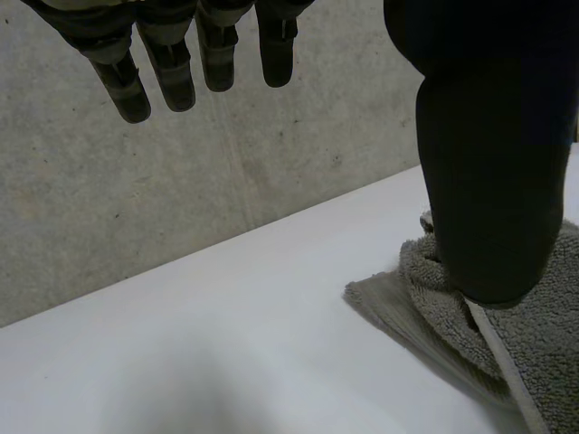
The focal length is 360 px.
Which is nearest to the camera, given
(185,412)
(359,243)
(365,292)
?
(185,412)

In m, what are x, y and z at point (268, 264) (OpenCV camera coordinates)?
(-0.031, 0.061, 0.491)

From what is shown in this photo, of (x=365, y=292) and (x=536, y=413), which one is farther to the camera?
(x=365, y=292)

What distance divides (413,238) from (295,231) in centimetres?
20.5

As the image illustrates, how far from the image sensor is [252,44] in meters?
0.601

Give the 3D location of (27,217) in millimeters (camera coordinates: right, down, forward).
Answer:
(-363, -4, 486)

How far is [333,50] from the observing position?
2.234ft

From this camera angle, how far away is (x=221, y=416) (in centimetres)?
25.6

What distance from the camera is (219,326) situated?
1.212ft

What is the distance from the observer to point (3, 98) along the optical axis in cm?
45.2

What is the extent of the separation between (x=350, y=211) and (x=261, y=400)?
0.415 meters

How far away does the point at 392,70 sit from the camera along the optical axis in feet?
2.495

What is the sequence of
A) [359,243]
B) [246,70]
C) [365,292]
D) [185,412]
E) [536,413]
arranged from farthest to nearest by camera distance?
[246,70] → [359,243] → [365,292] → [185,412] → [536,413]

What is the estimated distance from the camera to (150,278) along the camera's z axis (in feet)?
1.787

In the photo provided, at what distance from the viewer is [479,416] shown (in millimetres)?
208

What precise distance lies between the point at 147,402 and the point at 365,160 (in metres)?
0.620

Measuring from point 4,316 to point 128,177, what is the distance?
0.256m

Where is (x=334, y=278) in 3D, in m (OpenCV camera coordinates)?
(0.050, 0.068, 0.407)

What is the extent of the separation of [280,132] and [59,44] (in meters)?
0.353

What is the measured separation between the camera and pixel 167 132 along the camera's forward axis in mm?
558

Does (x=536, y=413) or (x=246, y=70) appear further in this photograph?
(x=246, y=70)

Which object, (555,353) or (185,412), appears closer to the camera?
(555,353)

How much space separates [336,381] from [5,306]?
0.488 meters
